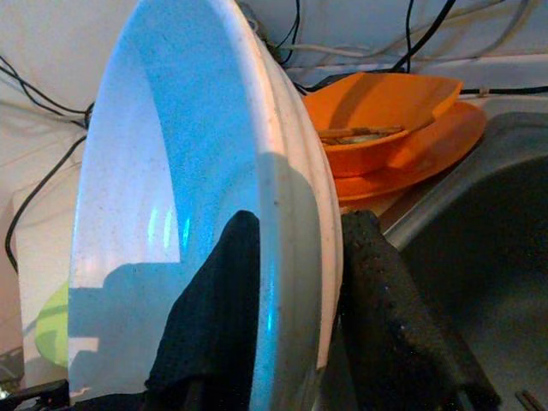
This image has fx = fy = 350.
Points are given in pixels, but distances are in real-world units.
What's the as-the-crow-flies distance from pixel (153, 109) to pixel (512, 80)? Answer: approx. 0.402 metres
For this image, determine the depth of pixel (205, 187). Answer: approx. 0.175 metres
Estimate the true distance between pixel (478, 159) and pixel (342, 180). Answer: approx. 0.125 metres
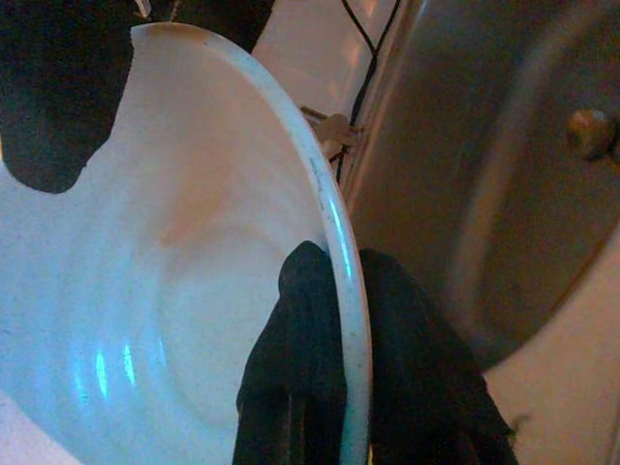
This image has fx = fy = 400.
What's the as-the-crow-flies distance from pixel (23, 378) to pixel (115, 176)? Answer: approx. 0.091 metres
For this image, determine the depth of pixel (115, 176). Answer: approx. 0.138 metres
Estimate the true distance between pixel (112, 404) and pixel (134, 424). Answer: approx. 0.013 metres
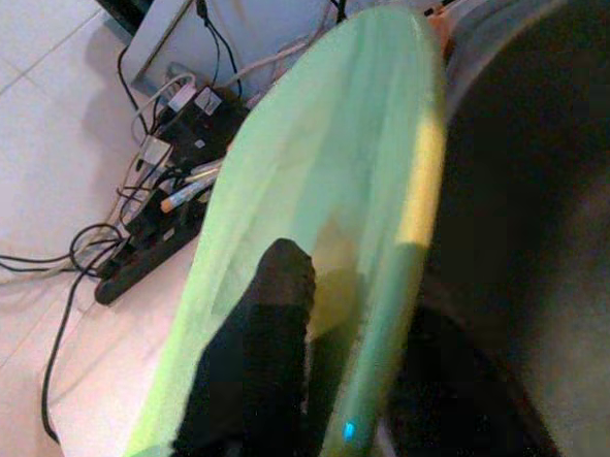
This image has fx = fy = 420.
What's the as-the-crow-flies distance from pixel (248, 62) to pixel (325, 169)? Answer: approx. 0.540 metres
For this image, determine the depth of pixel (346, 392). Answer: approx. 0.064 metres
Estimate the true distance between pixel (282, 175) and pixel (71, 415). Answer: approx. 0.454 metres
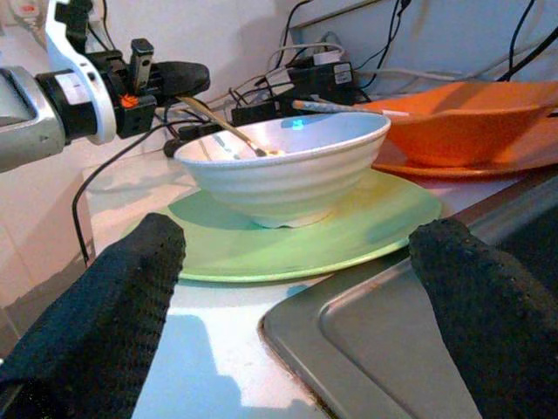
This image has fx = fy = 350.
What's the as-the-crow-flies distance from pixel (328, 233) to pixel (387, 104)? Answer: approx. 0.235 metres
For this image, determine the depth of pixel (514, 225). Answer: approx. 0.234 metres
Estimate the true distance between pixel (100, 109) and pixel (514, 225). Answer: approx. 0.300 metres
